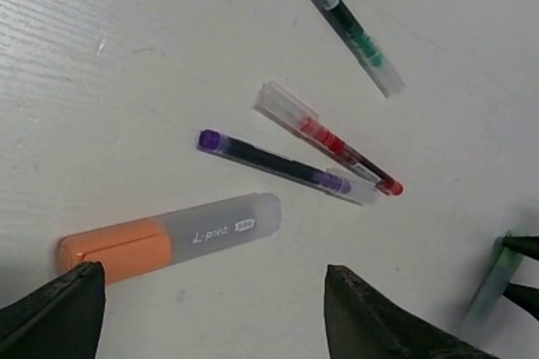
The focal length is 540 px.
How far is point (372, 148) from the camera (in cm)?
34.9
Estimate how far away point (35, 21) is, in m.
0.199
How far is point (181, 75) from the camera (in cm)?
24.5
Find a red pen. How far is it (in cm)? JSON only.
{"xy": [277, 102], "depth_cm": 27.6}
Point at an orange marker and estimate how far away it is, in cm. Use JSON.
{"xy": [138, 247], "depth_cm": 22.9}
